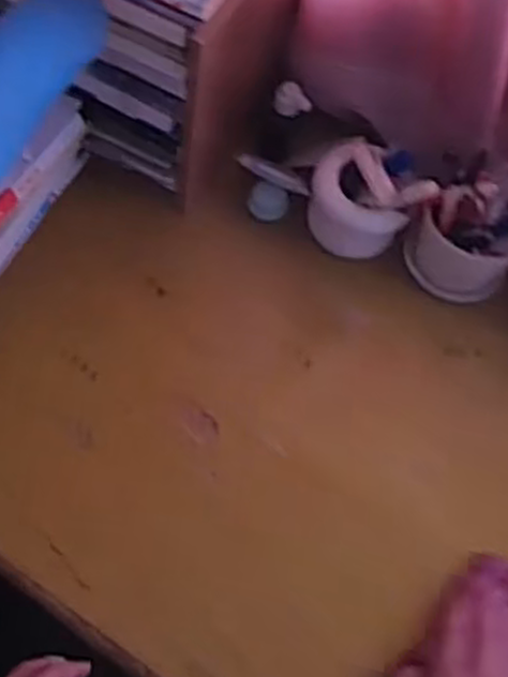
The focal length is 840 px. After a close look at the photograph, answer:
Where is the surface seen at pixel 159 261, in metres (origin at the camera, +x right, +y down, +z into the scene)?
(-0.100, -0.080, 0.875)

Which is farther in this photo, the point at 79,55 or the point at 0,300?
the point at 0,300

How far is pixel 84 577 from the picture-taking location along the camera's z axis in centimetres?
75.6

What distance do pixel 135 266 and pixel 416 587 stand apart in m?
0.387

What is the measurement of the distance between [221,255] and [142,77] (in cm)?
21.9

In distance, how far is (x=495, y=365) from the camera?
87.3cm

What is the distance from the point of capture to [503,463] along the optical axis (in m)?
0.842

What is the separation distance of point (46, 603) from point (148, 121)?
0.440 m

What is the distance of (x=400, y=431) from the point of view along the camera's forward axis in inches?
32.93

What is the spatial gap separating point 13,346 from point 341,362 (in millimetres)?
321

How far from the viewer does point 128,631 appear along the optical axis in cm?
75.2

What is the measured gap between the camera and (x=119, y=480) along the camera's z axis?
0.790 meters

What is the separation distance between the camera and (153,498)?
79.0cm

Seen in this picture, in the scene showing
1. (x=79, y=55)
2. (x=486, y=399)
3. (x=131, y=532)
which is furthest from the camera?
(x=486, y=399)

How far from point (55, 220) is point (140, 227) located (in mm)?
93

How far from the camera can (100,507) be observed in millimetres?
777

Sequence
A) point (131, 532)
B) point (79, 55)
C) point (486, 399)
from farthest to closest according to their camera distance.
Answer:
point (486, 399)
point (131, 532)
point (79, 55)

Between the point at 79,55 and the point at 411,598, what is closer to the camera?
the point at 79,55

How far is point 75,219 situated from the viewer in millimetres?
880

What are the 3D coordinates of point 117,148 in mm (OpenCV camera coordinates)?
(-141, -197, 845)

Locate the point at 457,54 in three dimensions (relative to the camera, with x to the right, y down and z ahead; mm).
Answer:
(188, -263, 773)

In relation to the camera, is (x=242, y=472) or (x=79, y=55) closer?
(x=79, y=55)

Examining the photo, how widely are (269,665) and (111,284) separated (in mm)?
366
